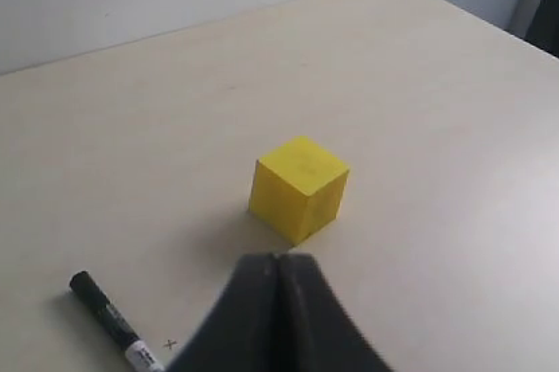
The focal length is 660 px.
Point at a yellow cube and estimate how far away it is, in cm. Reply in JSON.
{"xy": [297, 190], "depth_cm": 52.9}
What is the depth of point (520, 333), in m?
0.513
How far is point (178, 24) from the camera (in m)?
0.802
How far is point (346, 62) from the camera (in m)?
0.815
